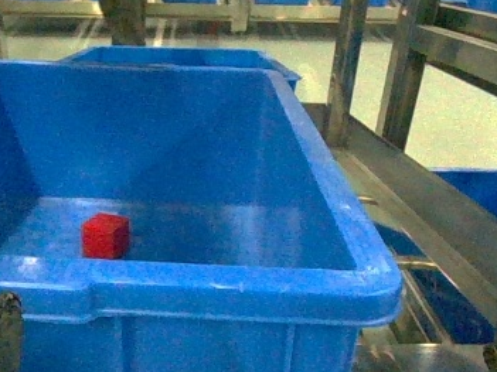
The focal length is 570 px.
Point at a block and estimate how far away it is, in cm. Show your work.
Location: (105, 236)
Endpoints: (81, 236), (129, 236)
Size in pixels = 129 - 81 = 48 px
Real size ≈ 4.8 cm
Distance from the camera = focal length * real size / size in pixels = 570 * 4.8 / 48 = 57.0 cm
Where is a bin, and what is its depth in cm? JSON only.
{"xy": [96, 286], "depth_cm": 20.7}
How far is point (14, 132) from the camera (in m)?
0.683
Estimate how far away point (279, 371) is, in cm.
23.5
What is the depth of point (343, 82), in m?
1.050
